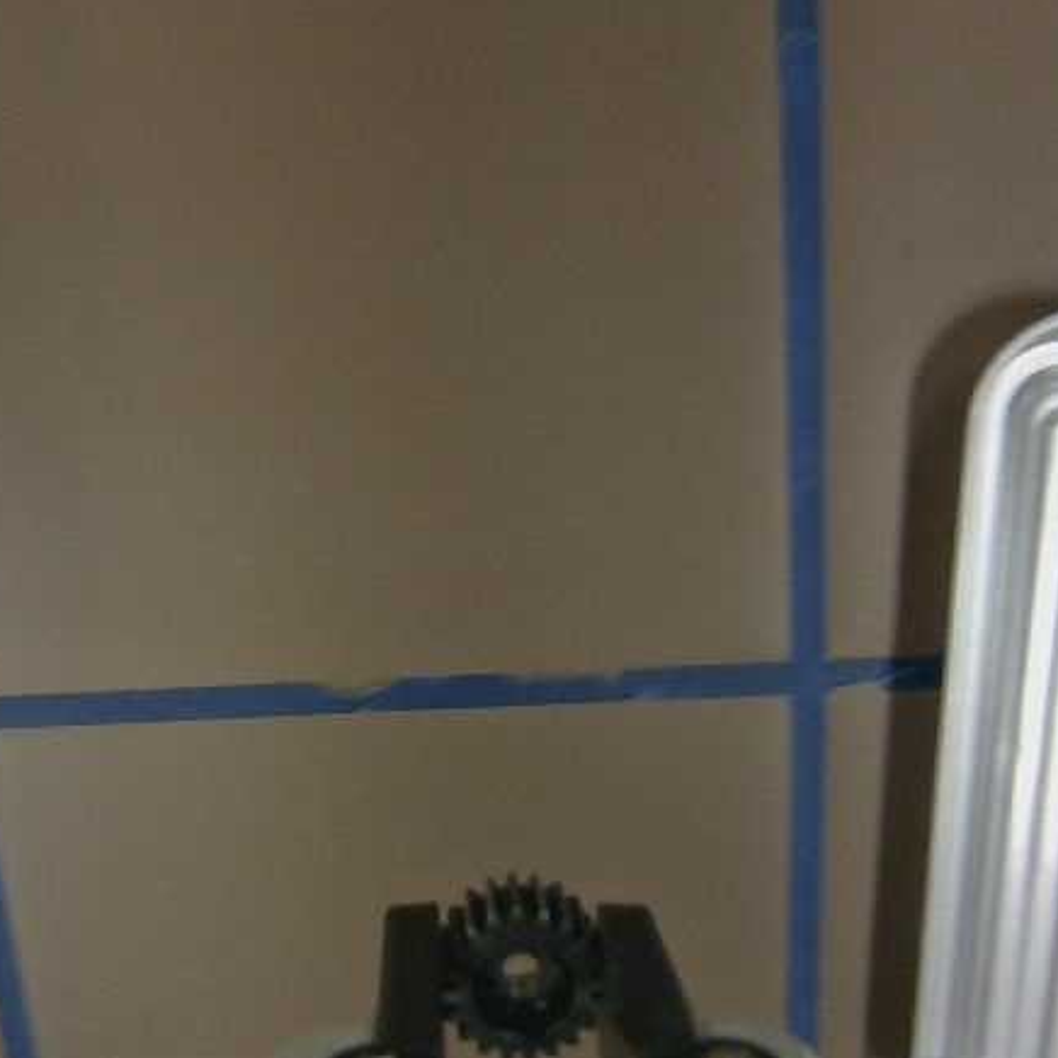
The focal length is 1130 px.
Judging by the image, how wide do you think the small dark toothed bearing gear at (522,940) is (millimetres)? 18
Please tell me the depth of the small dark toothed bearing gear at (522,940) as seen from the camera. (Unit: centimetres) 14.2
